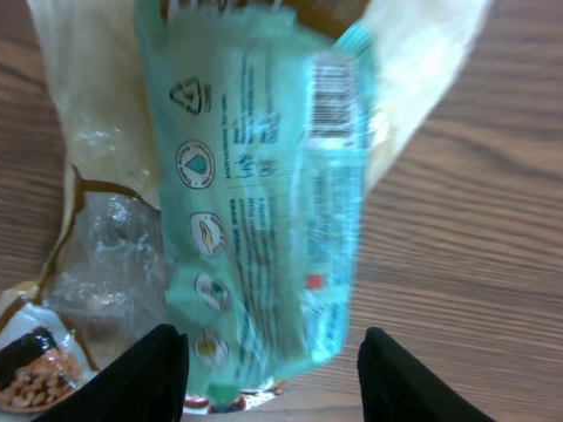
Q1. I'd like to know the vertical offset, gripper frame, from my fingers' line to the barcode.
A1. Move 5.8 centimeters up.

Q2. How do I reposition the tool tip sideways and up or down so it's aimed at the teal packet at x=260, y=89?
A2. You'd go 0.1 centimeters left and 5.6 centimeters up.

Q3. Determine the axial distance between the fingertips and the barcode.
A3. 5.3 centimeters forward.

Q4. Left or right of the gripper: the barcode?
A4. Confirmed: right.

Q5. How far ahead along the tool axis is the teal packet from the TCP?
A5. 4.0 centimeters forward.

